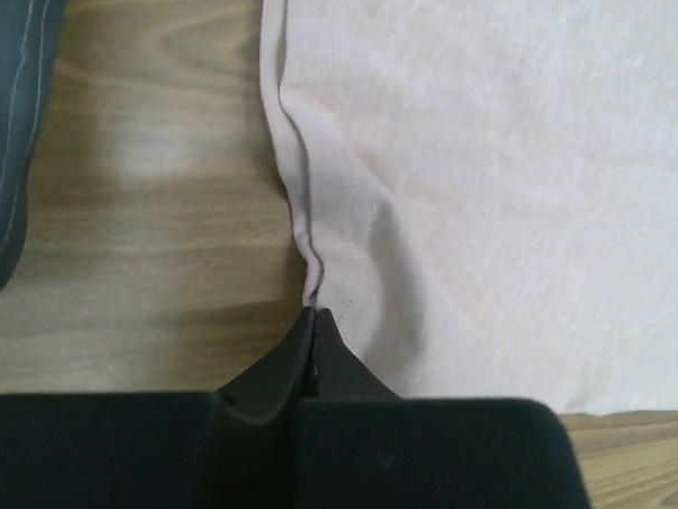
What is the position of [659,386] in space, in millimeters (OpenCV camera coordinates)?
(158, 65, 215)

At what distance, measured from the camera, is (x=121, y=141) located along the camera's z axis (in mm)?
139

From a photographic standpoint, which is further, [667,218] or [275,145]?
[667,218]

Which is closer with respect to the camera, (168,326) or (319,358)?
(319,358)

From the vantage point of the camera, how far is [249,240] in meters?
0.15

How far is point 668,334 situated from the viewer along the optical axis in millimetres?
212

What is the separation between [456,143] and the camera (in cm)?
17.0

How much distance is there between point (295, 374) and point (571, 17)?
178mm

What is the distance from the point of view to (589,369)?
7.94 inches

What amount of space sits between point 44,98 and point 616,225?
0.21 meters

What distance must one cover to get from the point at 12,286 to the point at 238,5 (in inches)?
4.51

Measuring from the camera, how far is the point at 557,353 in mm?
196

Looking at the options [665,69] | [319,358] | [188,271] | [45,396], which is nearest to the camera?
[45,396]

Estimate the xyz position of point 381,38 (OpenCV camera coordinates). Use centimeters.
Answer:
(1.5, -7.6, 15.7)

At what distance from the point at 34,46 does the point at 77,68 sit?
36 mm

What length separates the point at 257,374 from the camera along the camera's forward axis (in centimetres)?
8.9

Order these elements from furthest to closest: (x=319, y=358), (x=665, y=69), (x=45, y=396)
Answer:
(x=665, y=69) → (x=319, y=358) → (x=45, y=396)

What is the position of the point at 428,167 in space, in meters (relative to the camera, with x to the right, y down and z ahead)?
(0.034, -0.033, 0.168)

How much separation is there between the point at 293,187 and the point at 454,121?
2.63 inches

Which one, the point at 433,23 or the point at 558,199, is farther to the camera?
the point at 558,199

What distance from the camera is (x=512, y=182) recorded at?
17.8 centimetres

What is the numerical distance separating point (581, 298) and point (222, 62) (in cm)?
17.5

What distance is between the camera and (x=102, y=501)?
0.03m
